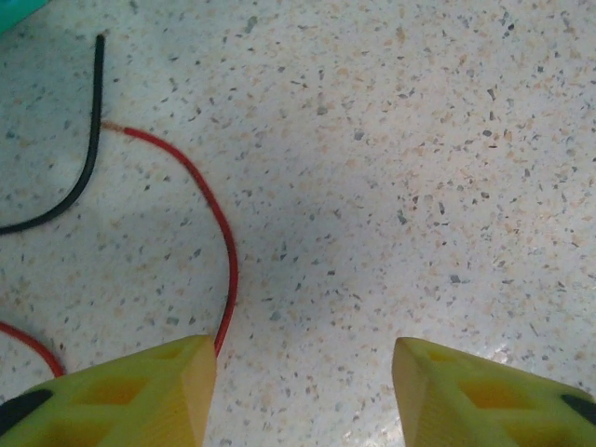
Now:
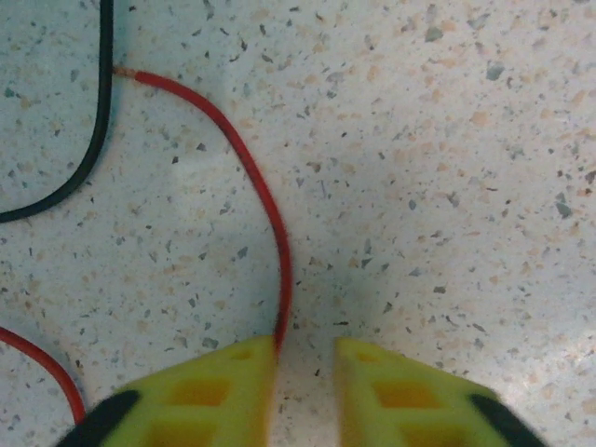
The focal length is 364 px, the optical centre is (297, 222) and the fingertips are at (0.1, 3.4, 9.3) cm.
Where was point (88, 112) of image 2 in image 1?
[78, 151]
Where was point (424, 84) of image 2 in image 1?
[317, 140]
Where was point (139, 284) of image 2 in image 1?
[116, 280]
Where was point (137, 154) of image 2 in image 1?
[117, 183]
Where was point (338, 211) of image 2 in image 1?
[264, 222]
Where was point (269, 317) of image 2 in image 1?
[217, 299]
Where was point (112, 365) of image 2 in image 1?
[91, 345]
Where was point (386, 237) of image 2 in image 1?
[295, 239]
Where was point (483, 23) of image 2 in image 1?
[351, 106]
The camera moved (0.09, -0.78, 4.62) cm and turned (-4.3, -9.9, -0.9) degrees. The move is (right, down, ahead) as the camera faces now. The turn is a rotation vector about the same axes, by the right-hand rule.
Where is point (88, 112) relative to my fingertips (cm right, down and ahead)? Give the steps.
Same point in image 1: (78, 151)
Lens distortion: small
Corrected for the turn = (78, 151) rotated by (4.3, 9.9, 0.9) degrees = (155, 126)
Parallax in x = 155 - 88 = 67 px
Pixels from centre = 155 - 297 = -142 px
Depth = (focal length * move right - pixels from centre * move ahead) / parallax = (364 * 0.09 - (-142) * 4.62) / 67 = (32.76 - (-656.04)) / 67 = 688.8 / 67 = 10.3 cm
Right of the camera = (x - centre x) * depth / focal length = (88 - 297) * 10.3 / 364 = -5.9 cm
Down from the camera = (y - centre y) * depth / focal length = (112 - 222) * 10.3 / 364 = -3.1 cm
Offset = (right, down, depth) - fingertips = (-5.9, -3.1, 10.3) - (0.1, 3.4, 9.3) = (-6.0, -6.5, 1.0) cm
Between the fingers? no
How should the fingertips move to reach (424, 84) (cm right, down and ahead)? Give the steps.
Same point in image 1: (317, 140)
Lens distortion: small
Corrected for the turn = (317, 140) rotated by (4.3, 9.9, 0.9) degrees = (384, 109)
Parallax in x = 384 - 424 = -40 px
Pixels from centre = 384 - 297 = 87 px
Depth = (focal length * move right - pixels from centre * move ahead) / parallax = (364 * 0.09 - 87 * 4.62) / (-40) = (32.76 - 401.94) / (-40) = -369.18 / (-40) = 9.2 cm
Right of the camera = (x - centre x) * depth / focal length = (424 - 297) * 9.2 / 364 = 3.2 cm
Down from the camera = (y - centre y) * depth / focal length = (84 - 222) * 9.2 / 364 = -3.5 cm
Offset = (right, down, depth) - fingertips = (3.2, -3.5, 9.2) - (0.1, 3.4, 9.3) = (3.1, -6.9, -0.1) cm
Between the fingers? no
